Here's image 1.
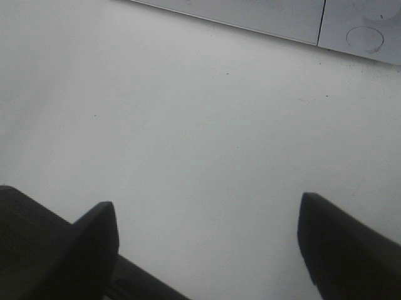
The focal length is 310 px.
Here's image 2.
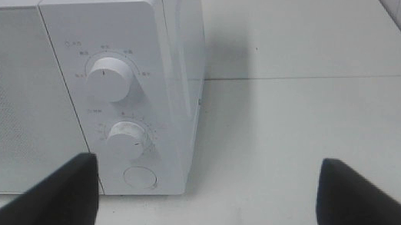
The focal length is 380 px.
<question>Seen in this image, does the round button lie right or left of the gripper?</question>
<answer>Left.</answer>
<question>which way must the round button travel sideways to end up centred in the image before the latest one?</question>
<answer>Left.</answer>
